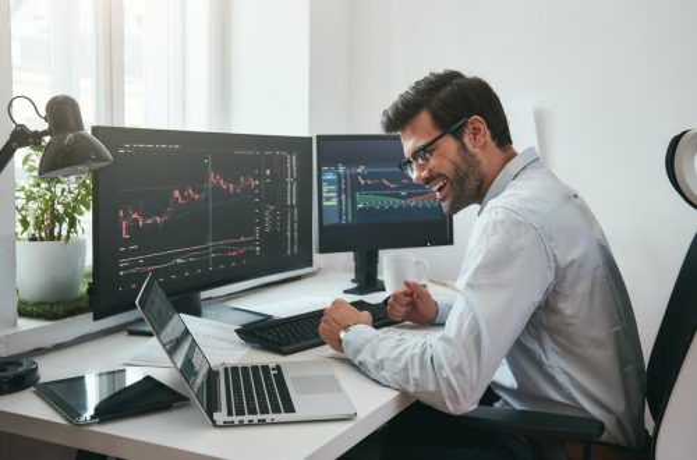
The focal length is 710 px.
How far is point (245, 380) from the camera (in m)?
1.20
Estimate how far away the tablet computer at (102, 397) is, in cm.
118.2
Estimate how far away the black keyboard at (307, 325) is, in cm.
156.0
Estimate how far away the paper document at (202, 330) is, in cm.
150.8
